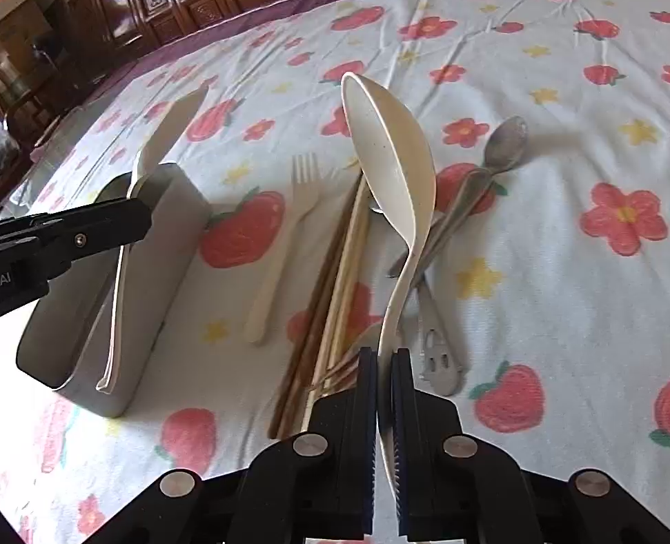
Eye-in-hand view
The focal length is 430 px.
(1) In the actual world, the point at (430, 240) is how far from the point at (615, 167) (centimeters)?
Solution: approximately 13.4 cm
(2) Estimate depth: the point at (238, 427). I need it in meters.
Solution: approximately 0.231 m
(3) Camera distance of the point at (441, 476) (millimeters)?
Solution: approximately 75 mm
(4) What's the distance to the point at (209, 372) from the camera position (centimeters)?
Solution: approximately 26.1 cm
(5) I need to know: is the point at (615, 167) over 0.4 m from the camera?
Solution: no
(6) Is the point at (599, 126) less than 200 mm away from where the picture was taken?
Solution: no
